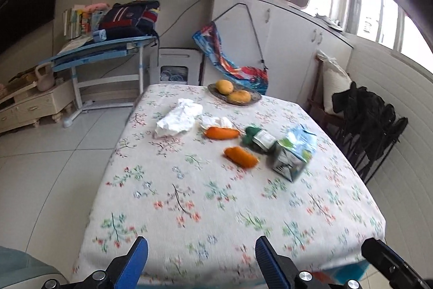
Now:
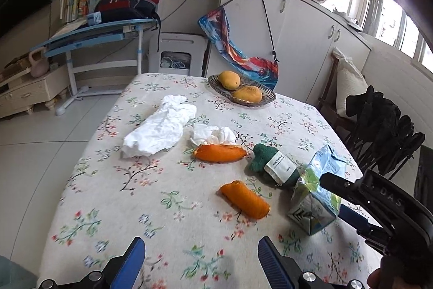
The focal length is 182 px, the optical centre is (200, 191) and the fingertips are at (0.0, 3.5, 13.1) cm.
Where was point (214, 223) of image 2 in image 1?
[222, 171]
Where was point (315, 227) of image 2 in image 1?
[294, 174]
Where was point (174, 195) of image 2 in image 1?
[194, 156]
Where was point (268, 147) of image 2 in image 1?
[255, 128]
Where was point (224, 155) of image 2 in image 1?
[225, 134]
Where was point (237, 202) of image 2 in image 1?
[236, 159]
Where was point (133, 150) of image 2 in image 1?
[164, 130]
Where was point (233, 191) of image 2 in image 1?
[233, 151]
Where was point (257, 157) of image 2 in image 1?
[248, 134]
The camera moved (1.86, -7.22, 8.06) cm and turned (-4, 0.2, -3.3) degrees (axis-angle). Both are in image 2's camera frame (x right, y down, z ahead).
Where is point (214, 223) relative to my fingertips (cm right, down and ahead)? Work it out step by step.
Match in image 1: (222, 171)
Lens distortion: small
Corrected for the turn = (222, 171) rotated by (4, -0.2, 3.3) degrees = (223, 159)
Disparity in y = 159 − 223 = -64 px
Pixels from centre = 159 − 191 = -32 px
Depth = (focal length × move down − pixels from centre × move ahead) / disparity = (182 × (-7.22) − (-32) × 8.06) / (-64) = (-1314.04 − (-257.92)) / (-64) = -1056.12 / (-64) = 16.5 cm
Right of the camera = (x − centre x) × depth / focal length = (214 − 200) × 16.5 / 182 = 1.3 cm
Down from the camera = (y − centre y) × depth / focal length = (223 − 191) × 16.5 / 182 = 2.9 cm
Offset = (right, down, depth) − fingertips = (1.3, 2.9, 16.5) − (0.0, 3.5, 13.1) = (1.3, -0.6, 3.4) cm
Between the fingers? no
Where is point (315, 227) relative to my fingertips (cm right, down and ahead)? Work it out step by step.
Match in image 1: (294, 174)
Lens distortion: too large to triangulate
Estimated depth ≈ 15.9 cm
Right of the camera ≈ 12.0 cm
Down from the camera ≈ 3.7 cm
Offset = (right, down, depth) − fingertips = (12.0, 3.7, 15.9) − (0.0, 3.5, 13.1) = (12.0, 0.2, 2.8) cm
Between the fingers? no
